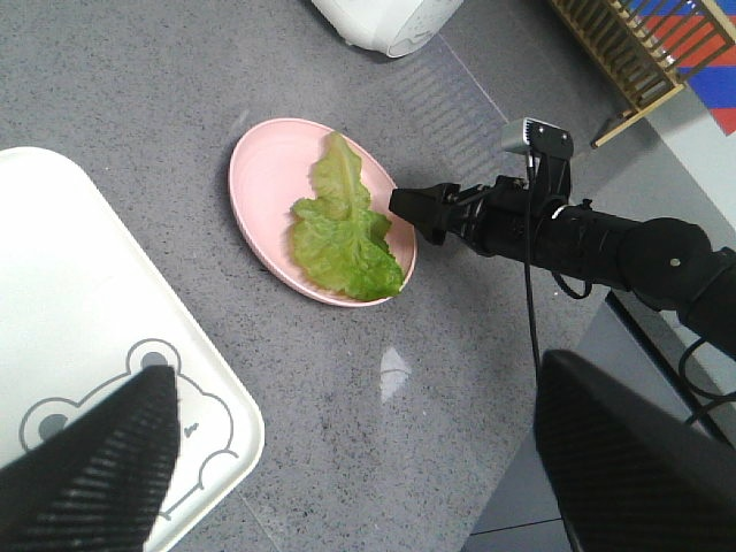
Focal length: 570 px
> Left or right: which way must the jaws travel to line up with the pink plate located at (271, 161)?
Left
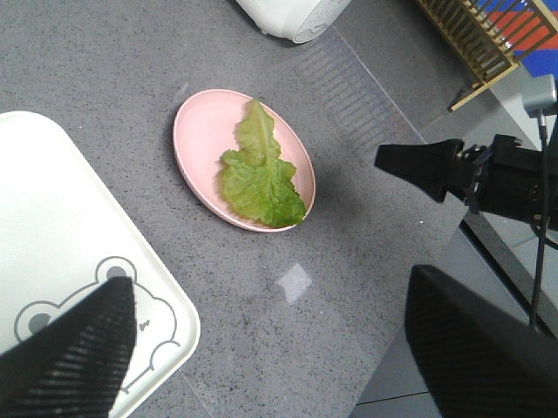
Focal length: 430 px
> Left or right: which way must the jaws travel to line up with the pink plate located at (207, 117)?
Left
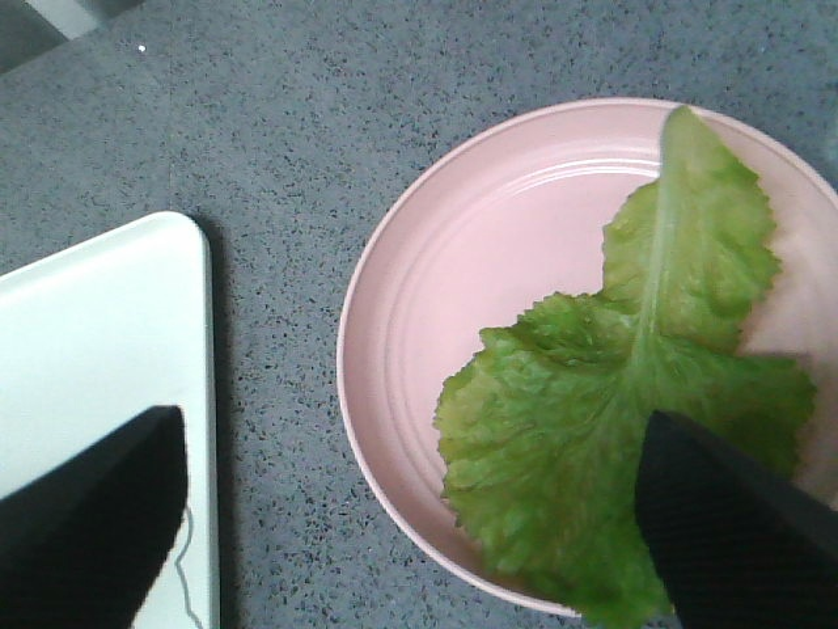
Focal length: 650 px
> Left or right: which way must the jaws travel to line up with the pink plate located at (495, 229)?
Right
